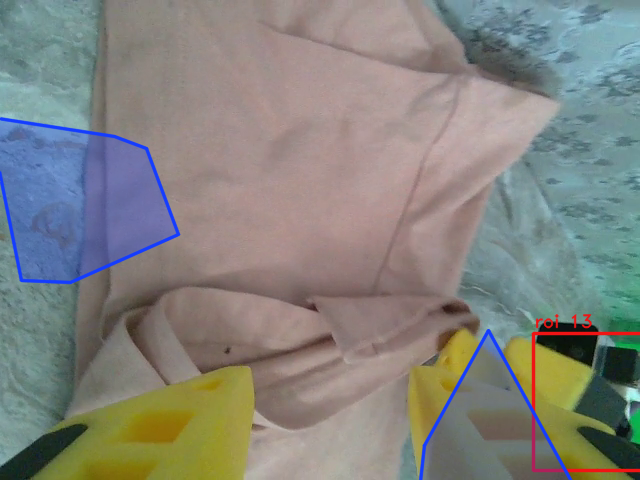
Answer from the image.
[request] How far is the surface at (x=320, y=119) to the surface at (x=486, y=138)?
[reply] 4.4 in
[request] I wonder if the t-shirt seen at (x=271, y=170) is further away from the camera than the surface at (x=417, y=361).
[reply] no
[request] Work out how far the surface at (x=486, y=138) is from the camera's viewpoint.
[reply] 9.8 in
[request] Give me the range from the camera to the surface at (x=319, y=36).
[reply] 7.8 in
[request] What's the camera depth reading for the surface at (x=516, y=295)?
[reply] 15.5 in
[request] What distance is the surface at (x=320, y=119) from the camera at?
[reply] 8.1 in
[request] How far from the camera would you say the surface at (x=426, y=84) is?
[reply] 9.0 in
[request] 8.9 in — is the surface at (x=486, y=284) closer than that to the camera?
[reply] no
